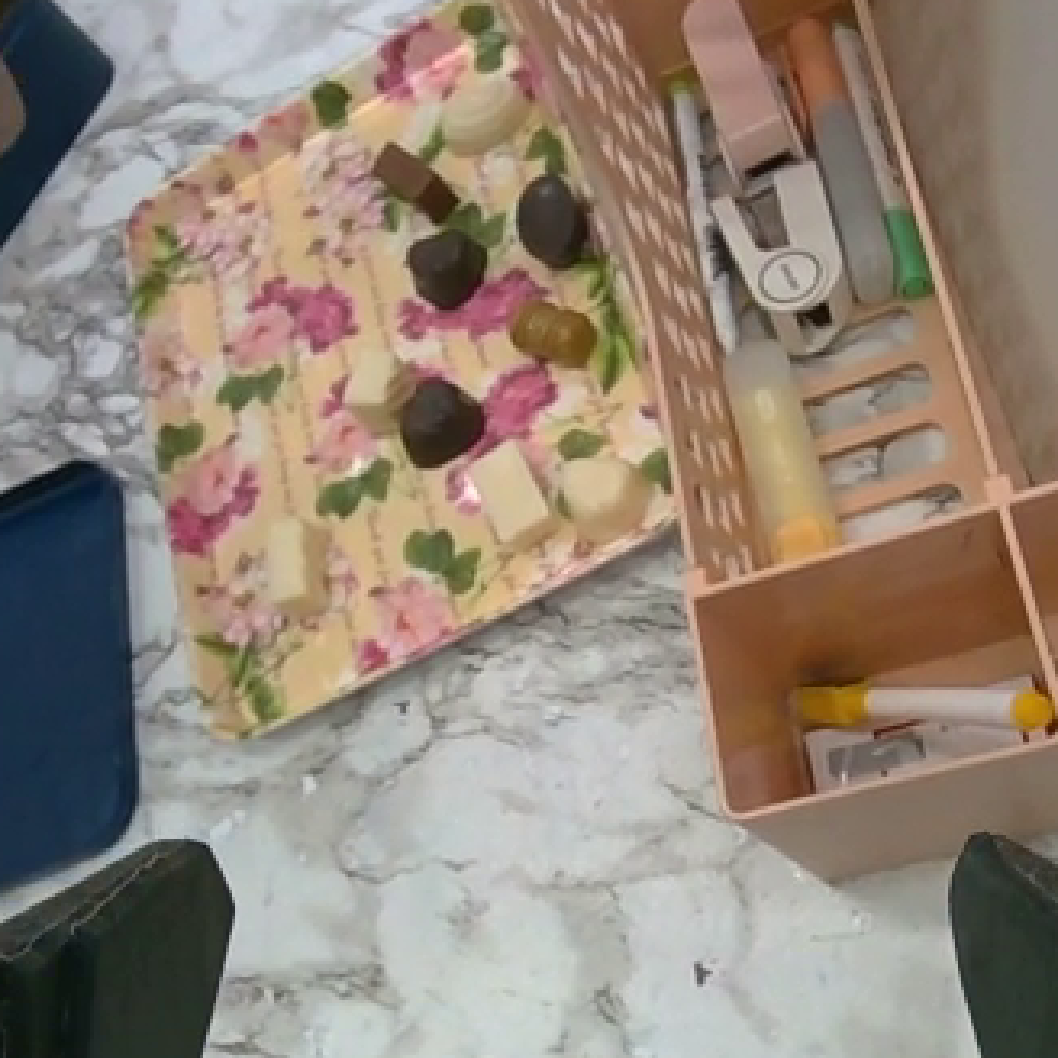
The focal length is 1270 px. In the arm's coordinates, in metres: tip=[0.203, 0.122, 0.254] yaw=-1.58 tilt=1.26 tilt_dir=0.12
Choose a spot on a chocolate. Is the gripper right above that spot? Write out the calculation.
Chocolate: pixel (440, 420)
Where the gripper would land: (943, 1052)
Gap right in the image ≈ -0.157 m
Gap up in the image ≈ 0.236 m
Image right, in the arm's axes = (cos(yaw), sin(yaw)) = (cos(-1.58), sin(-1.58)) = (-0.009, -1.000)
Image up, in the arm's axes = (-sin(yaw), cos(yaw)) = (1.000, -0.009)
Move = gap right × image right + gap up × image up = -0.157 × (-0.009, -1.000) + 0.236 × (1.000, -0.009) = (0.237, 0.155) m
Target = tip + move = (0.203, 0.122) + (0.237, 0.155) = (0.440, 0.277) m
Length of the move = √(0.237² + 0.155²) = 0.283 m
Lined up (within 0.02 m)? 0.283 ≥ 0.02, so no
